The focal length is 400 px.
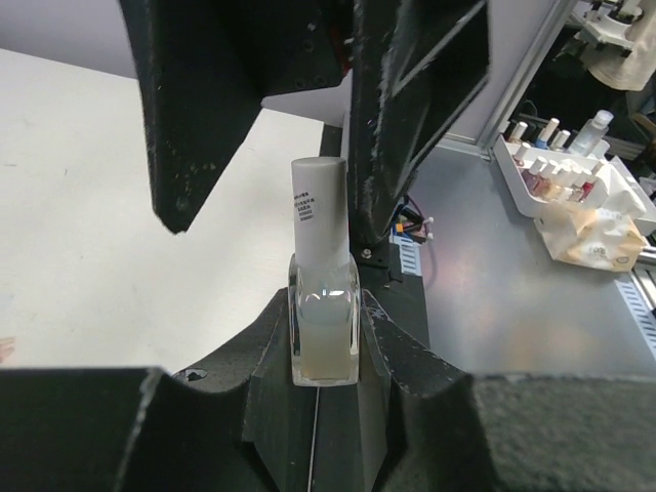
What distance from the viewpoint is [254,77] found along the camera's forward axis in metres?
0.17

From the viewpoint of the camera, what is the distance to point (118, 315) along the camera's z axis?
1.419ft

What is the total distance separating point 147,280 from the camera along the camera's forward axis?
46.8cm

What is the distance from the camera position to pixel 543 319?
1.846 ft

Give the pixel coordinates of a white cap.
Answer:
(319, 205)

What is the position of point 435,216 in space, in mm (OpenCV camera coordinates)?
(172, -58, 659)

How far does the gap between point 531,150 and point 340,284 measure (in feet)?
2.59

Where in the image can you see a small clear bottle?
(325, 326)

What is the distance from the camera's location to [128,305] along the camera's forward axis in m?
0.44

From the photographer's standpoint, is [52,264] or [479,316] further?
[479,316]

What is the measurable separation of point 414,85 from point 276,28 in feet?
0.22

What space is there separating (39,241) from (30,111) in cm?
28.2

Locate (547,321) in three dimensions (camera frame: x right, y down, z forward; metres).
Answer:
(0.306, 0.097, 0.561)

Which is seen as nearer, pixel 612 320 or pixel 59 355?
pixel 59 355

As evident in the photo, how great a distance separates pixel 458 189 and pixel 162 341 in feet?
1.81

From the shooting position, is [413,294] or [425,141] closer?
[425,141]

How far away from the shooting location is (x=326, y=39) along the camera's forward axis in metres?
0.15

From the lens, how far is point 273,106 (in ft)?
2.61

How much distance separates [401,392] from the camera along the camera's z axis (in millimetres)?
60
